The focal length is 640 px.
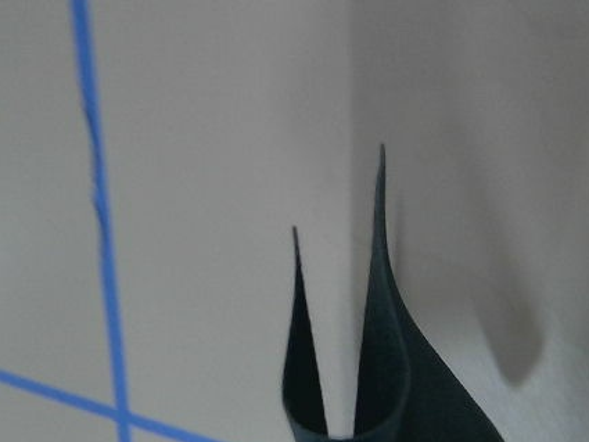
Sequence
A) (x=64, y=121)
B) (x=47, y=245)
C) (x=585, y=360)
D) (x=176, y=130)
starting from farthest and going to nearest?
(x=47, y=245) → (x=64, y=121) → (x=176, y=130) → (x=585, y=360)

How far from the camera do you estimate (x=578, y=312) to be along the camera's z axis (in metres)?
0.26

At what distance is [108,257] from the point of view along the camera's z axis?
0.35m

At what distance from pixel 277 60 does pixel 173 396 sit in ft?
0.67

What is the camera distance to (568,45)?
0.757 ft

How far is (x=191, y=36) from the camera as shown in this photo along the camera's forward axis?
11.09 inches

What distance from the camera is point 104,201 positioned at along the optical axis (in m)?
0.33

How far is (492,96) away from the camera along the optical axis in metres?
0.25

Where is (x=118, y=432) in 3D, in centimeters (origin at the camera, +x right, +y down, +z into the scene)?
(-11.0, 13.2, 39.6)

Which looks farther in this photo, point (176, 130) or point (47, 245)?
point (47, 245)

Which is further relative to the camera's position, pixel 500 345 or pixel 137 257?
pixel 137 257

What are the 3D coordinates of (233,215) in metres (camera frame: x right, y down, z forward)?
(-0.029, -0.003, 0.308)

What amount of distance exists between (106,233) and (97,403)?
12.1 cm

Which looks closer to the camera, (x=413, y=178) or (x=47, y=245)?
(x=413, y=178)

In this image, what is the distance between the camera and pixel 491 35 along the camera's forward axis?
23.9cm

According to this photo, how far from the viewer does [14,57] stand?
0.32 m

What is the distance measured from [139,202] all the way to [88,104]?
54 mm

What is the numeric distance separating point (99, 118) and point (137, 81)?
1.25 inches

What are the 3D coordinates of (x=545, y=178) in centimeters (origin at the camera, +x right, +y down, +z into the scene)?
(9.7, -1.7, 25.0)

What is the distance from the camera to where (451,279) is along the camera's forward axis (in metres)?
0.28

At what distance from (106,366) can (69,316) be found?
37 mm

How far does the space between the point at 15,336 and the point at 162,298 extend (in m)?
0.12

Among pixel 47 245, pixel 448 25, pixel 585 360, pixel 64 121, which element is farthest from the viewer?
pixel 47 245
